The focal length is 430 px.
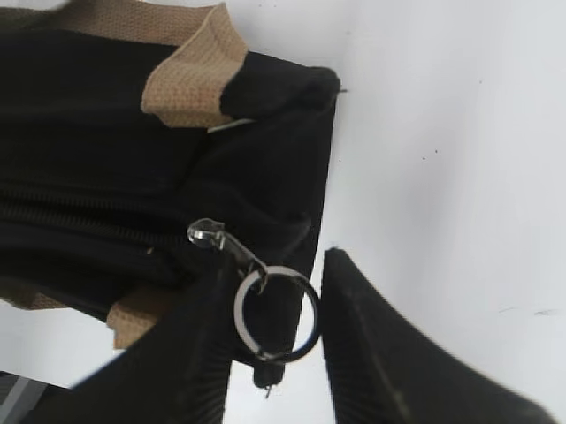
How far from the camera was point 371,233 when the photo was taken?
1.101 feet

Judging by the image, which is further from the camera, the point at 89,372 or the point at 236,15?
the point at 89,372

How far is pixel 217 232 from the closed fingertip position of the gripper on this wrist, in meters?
0.03

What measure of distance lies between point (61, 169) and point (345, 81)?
0.22 metres

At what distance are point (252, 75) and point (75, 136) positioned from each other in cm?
6.5

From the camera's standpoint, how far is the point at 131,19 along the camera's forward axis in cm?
26.1

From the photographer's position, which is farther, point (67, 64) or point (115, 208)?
point (67, 64)

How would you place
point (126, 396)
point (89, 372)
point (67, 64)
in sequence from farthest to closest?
point (89, 372), point (67, 64), point (126, 396)

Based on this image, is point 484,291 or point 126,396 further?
point 484,291

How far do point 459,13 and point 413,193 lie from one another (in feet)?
0.43

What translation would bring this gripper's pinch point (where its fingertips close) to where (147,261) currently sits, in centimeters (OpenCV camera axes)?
(-4.5, -0.3, 2.6)

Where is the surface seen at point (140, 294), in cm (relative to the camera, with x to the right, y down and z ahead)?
(-5.4, 3.7, 16.3)

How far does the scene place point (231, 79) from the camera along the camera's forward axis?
15.0 cm

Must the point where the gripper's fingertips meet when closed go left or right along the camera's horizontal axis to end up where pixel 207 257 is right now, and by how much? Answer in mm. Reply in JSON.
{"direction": "left", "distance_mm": 25}

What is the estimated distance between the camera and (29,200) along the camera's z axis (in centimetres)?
14.9

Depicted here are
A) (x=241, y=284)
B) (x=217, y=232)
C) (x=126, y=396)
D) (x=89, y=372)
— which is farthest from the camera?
(x=89, y=372)

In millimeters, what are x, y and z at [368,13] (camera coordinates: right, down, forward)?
(59, -130, 310)

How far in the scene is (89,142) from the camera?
147 millimetres

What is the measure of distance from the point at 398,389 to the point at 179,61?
13.7 cm

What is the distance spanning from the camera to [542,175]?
321mm

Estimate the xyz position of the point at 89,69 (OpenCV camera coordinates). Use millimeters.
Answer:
(-80, -52, 179)

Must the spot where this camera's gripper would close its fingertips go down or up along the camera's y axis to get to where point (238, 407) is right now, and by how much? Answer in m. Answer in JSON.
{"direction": "down", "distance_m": 0.152}

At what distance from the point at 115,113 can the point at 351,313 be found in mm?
104

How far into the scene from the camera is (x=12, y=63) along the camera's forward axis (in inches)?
6.96

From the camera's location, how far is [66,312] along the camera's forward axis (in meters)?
0.36

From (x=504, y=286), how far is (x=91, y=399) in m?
0.34

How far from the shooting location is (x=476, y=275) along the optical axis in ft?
1.10
